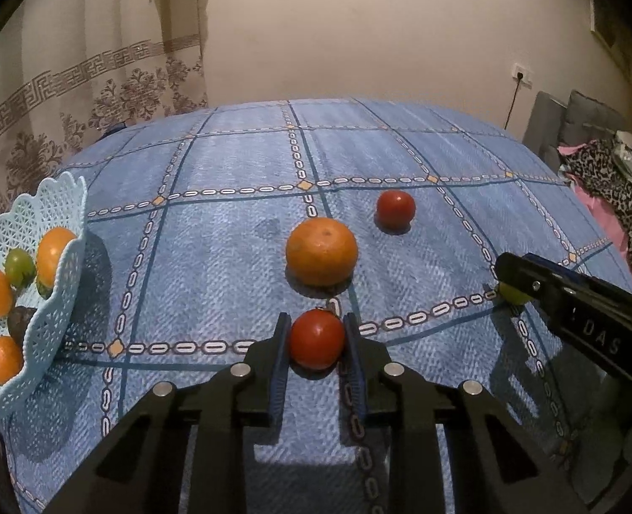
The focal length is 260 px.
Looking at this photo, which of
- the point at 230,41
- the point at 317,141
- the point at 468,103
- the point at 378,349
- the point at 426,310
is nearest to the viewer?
the point at 378,349

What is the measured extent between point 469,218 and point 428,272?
0.276ft

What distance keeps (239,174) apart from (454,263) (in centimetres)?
19.0

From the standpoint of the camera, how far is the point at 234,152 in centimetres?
24.3

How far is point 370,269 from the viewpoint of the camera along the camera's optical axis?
159 mm

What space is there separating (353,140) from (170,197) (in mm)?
204

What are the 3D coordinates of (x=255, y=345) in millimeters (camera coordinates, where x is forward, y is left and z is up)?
(93, 23, -34)

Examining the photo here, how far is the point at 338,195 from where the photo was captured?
8.07 inches

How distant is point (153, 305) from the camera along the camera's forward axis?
5.09 inches

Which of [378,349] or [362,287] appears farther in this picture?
[362,287]

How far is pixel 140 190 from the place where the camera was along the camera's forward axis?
0.20 metres

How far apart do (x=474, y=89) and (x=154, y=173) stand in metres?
1.36

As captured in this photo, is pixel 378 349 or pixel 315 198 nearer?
pixel 378 349

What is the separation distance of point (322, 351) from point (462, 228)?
0.517ft

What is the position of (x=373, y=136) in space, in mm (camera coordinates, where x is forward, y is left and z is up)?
(287, -71, 147)

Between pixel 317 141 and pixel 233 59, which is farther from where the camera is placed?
pixel 233 59

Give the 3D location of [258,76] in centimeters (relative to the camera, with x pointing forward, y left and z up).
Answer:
(82.7, 22.6, 71.1)

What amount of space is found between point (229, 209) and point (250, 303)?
8.5cm

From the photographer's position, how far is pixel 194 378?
106 millimetres

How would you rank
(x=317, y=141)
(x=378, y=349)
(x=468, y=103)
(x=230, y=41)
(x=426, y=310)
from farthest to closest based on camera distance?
(x=468, y=103) → (x=230, y=41) → (x=317, y=141) → (x=426, y=310) → (x=378, y=349)

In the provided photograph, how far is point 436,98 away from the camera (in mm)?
940

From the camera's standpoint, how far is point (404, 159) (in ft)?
0.82

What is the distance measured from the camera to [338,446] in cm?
9.2
